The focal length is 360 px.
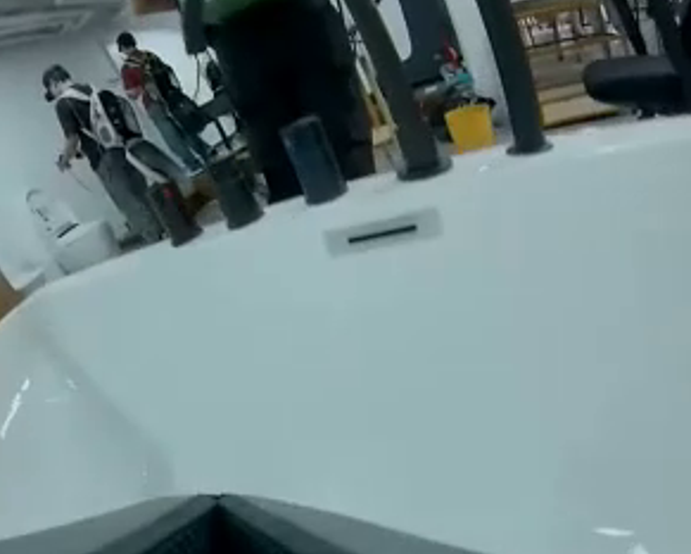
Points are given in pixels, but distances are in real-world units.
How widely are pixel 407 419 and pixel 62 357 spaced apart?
25.32 inches

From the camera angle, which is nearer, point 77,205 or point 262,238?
point 262,238

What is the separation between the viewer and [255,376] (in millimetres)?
447

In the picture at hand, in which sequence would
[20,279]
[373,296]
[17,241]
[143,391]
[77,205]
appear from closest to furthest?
[373,296] < [143,391] < [20,279] < [17,241] < [77,205]

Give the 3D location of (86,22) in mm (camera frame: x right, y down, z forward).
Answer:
(-2572, -3003, 2916)

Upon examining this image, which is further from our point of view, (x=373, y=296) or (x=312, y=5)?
(x=312, y=5)

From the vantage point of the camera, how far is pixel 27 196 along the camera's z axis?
227.3 cm

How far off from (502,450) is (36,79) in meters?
4.194

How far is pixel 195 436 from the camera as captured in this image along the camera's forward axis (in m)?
0.525

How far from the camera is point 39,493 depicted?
41.7 cm

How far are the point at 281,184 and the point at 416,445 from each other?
34.97 inches

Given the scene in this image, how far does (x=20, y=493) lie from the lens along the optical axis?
390 mm

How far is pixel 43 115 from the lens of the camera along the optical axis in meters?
2.481

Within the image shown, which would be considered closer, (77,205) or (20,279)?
(20,279)

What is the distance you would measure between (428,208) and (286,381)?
0.260 meters

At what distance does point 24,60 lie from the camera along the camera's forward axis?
7.499ft

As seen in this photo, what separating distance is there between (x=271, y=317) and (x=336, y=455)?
0.207m

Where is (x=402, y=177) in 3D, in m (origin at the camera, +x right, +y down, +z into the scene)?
(0.055, -0.093, 0.354)

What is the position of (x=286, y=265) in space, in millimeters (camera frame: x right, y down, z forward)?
(-61, -13, 377)

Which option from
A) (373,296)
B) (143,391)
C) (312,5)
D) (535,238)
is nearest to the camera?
(535,238)

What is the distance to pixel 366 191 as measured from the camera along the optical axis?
36.5 cm

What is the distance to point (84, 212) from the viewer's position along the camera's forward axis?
9.229 feet

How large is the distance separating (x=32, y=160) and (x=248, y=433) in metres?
3.433
